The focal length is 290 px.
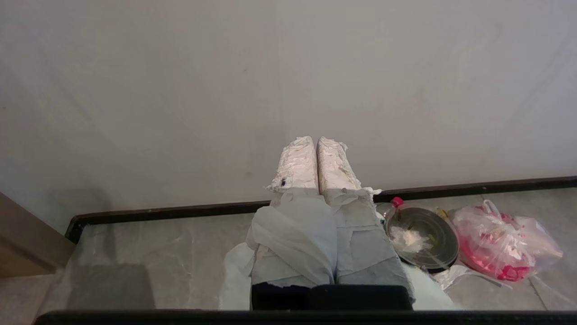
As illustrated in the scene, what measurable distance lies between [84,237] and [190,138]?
529mm

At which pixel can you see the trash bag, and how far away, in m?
(502,243), 0.684 m

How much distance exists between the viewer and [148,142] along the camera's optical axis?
2.158ft

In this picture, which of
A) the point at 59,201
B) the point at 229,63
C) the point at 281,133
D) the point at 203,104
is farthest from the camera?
the point at 59,201

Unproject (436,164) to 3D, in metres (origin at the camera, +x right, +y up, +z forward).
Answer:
(0.396, 0.001, 0.780)

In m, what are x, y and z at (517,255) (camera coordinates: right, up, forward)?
(0.539, -0.213, 0.679)

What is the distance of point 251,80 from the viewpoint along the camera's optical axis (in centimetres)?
55.0

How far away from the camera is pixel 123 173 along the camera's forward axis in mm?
737

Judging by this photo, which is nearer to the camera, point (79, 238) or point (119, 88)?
point (119, 88)

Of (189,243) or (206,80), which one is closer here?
(206,80)

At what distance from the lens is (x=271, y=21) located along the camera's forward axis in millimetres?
469

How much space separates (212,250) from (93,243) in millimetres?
367

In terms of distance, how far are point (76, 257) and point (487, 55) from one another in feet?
3.706

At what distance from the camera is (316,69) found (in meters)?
0.540

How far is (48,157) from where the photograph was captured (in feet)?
2.221

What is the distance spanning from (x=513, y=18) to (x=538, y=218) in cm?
61.0

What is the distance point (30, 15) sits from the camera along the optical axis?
44.0cm

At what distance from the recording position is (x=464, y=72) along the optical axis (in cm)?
56.3
